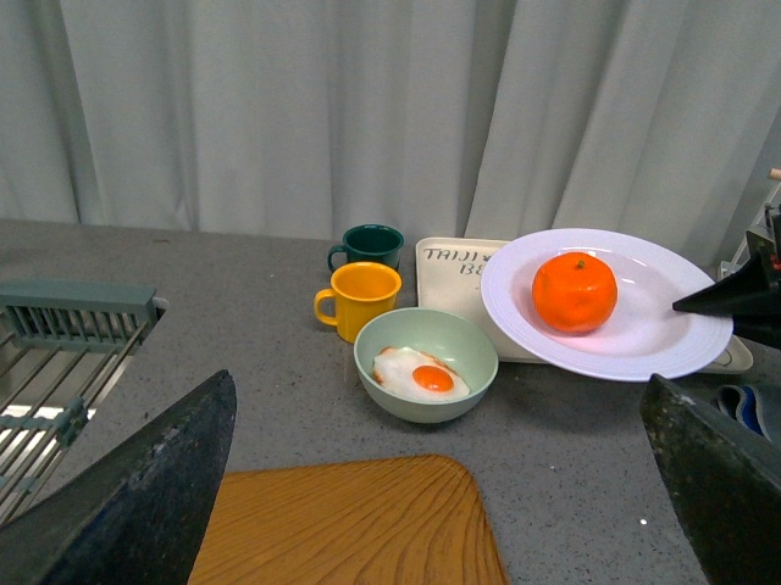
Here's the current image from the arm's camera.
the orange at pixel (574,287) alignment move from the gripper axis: right: 15.0 centimetres; down: 13.4 centimetres
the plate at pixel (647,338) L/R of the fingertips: right
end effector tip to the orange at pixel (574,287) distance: 35.4 centimetres
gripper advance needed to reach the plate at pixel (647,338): 26.8 centimetres
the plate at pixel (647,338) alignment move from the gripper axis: right: 21.4 centimetres; down: 17.2 centimetres
